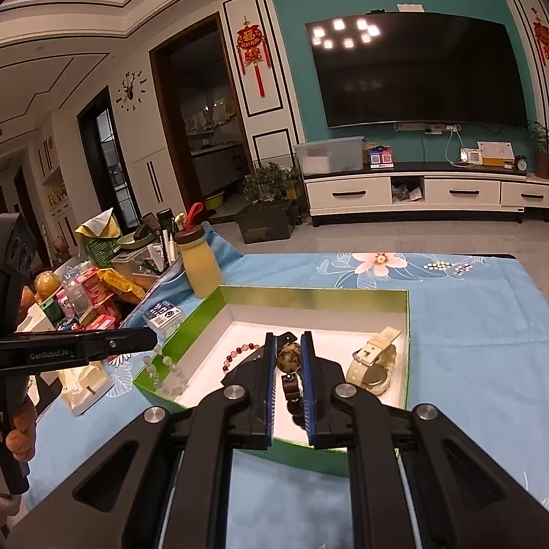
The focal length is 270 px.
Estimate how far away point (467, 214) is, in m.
1.560
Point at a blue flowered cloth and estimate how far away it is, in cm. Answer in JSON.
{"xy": [493, 357], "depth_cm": 24.6}
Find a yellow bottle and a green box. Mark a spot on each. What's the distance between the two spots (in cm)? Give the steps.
Yellow bottle: pixel (200, 262), depth ≈ 49.2 cm
Green box: pixel (235, 316), depth ≈ 41.7 cm
Gap across the image ≈ 12.5 cm
Depth gap = 49.2 - 41.7 = 7.5 cm
Distance = sqrt(gap across the image^2 + depth gap^2) = sqrt(12.5^2 + 7.5^2) = 14.6 cm
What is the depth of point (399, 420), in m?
0.067
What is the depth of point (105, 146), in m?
2.877
